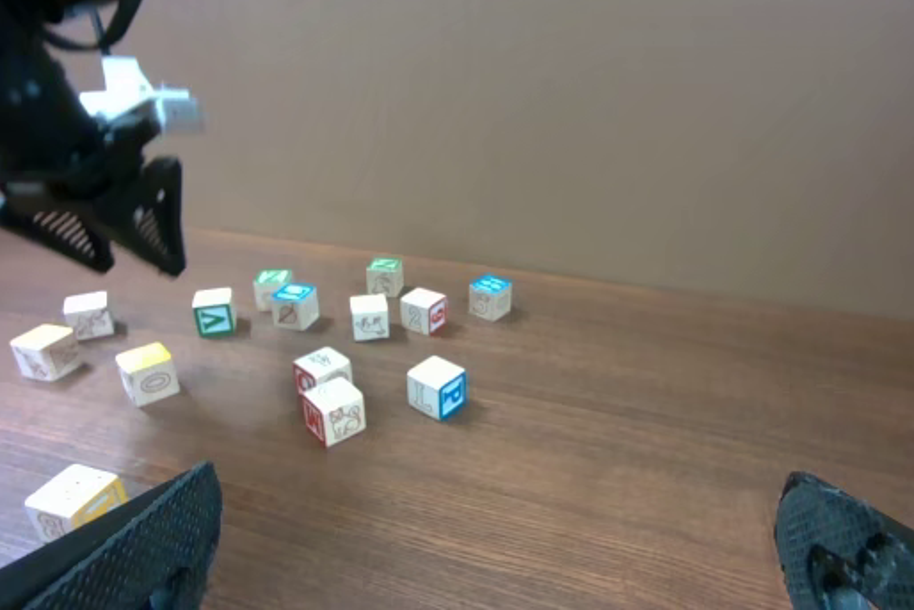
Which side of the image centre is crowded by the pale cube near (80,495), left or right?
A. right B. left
B. left
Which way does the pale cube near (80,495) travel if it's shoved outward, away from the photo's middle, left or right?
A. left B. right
A. left
